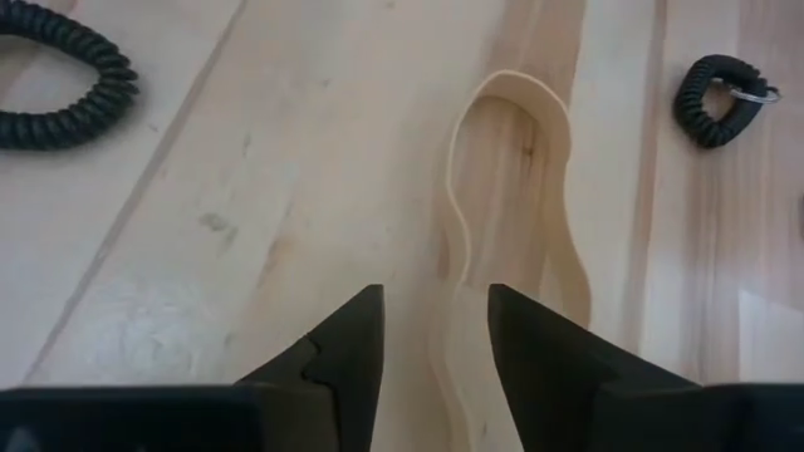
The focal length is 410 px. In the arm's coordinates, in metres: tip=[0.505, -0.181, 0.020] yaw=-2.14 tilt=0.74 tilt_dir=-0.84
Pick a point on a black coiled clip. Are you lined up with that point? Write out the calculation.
Black coiled clip: pixel (719, 68)
Spot straight below the gripper: (419, 313)
Error right in the image: about 0.145 m
Error up in the image: about 0.119 m
Image right, in the arm's axes = (cos(yaw), sin(yaw)) = (cos(-2.14), sin(-2.14)) = (-0.539, -0.842)
Image up, in the arm's axes = (-sin(yaw), cos(yaw)) = (0.842, -0.539)
Move = error right * image right + error up * image up = 0.145 * (-0.539, -0.842) + 0.119 * (0.842, -0.539) = (0.022, -0.186) m
Target = tip + move = (0.505, -0.181) + (0.022, -0.186) = (0.527, -0.367) m
Length of the move = sqrt(0.022^2 + (-0.186)^2) = 0.187 m
Lined up (within 0.02 m)? 0.187 >= 0.02, so no
